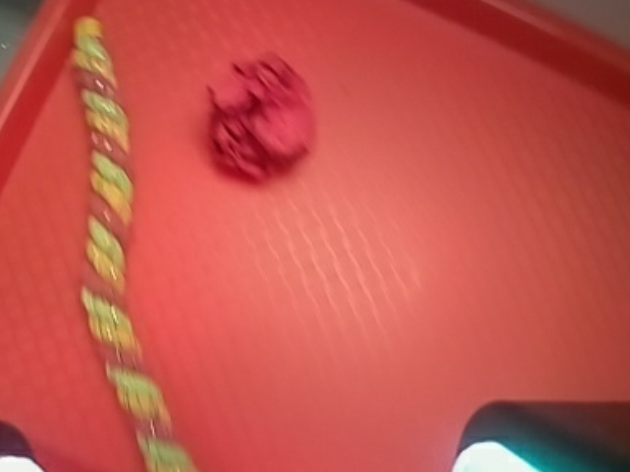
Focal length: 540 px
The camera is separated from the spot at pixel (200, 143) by 274 mm.
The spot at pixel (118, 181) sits 259 mm from the camera.
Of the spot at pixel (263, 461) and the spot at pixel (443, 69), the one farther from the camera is the spot at pixel (443, 69).
